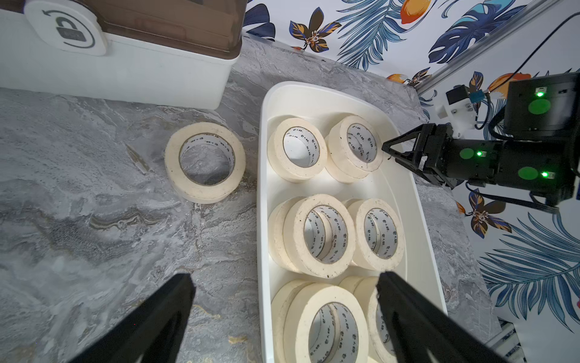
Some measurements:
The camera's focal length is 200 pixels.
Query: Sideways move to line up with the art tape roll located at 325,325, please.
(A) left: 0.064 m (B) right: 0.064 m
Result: (B)
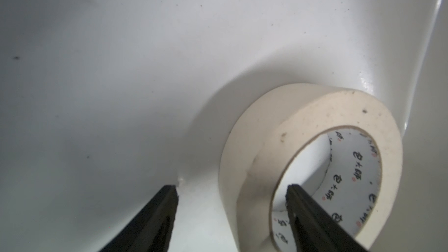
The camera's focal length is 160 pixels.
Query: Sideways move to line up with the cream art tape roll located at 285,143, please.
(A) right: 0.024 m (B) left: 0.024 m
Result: (A)
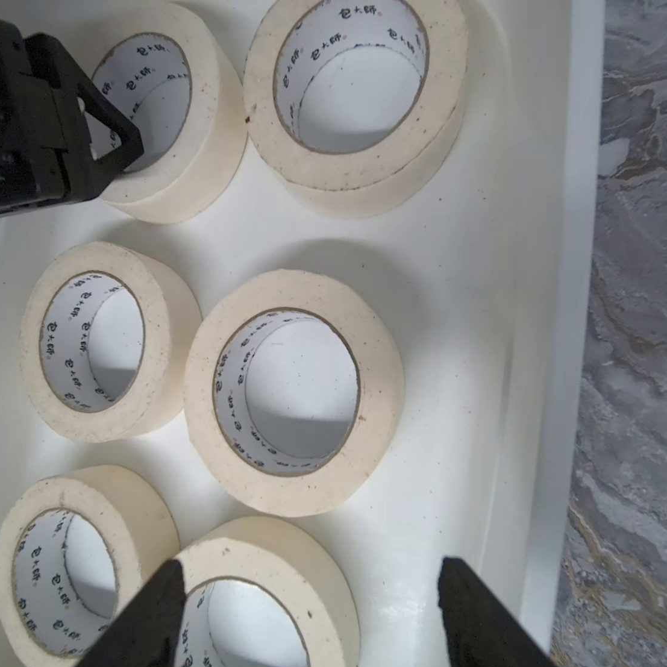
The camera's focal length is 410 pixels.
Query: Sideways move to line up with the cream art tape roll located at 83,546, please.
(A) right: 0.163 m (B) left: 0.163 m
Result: (B)
